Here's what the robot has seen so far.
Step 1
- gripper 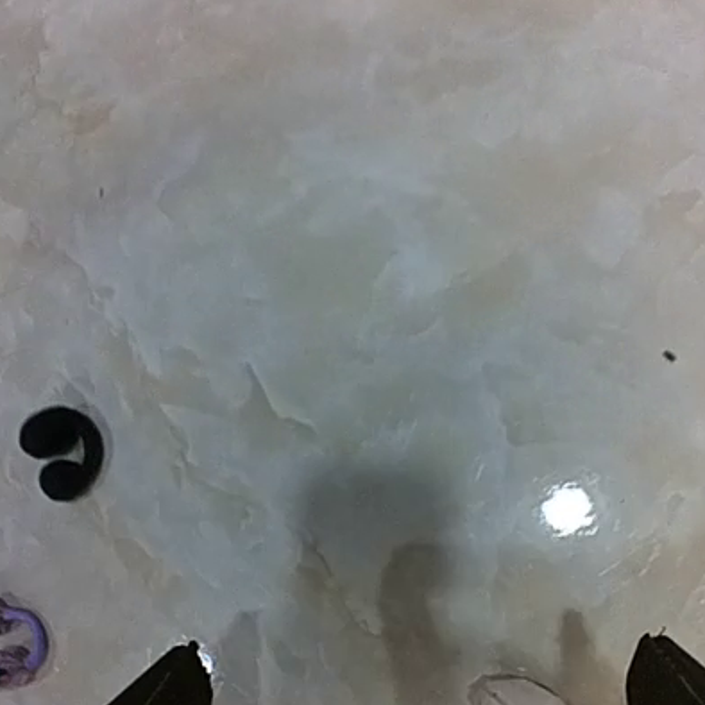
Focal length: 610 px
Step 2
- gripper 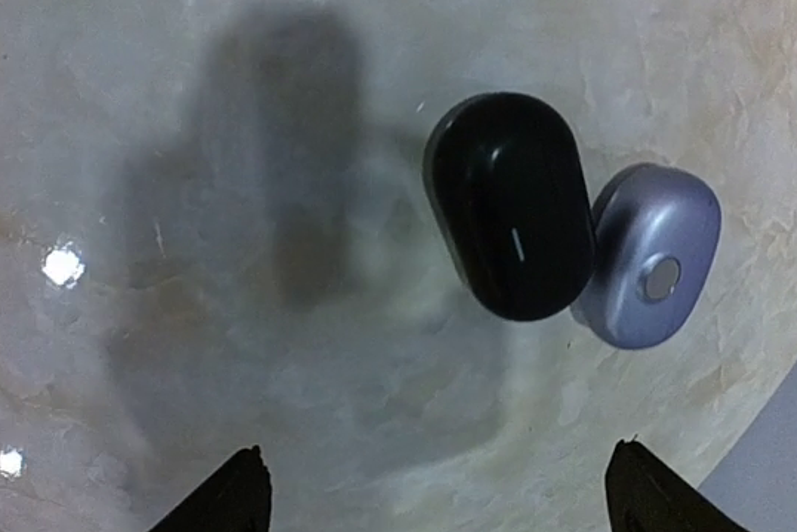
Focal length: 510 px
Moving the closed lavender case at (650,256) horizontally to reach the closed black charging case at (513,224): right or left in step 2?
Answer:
Left.
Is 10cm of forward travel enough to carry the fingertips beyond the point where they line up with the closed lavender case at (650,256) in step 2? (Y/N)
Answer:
Y.
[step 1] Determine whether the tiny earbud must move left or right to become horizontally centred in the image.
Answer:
Right.
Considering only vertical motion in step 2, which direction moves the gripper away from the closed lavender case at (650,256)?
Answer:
Down.
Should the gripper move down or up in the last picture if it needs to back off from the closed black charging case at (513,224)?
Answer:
Down.
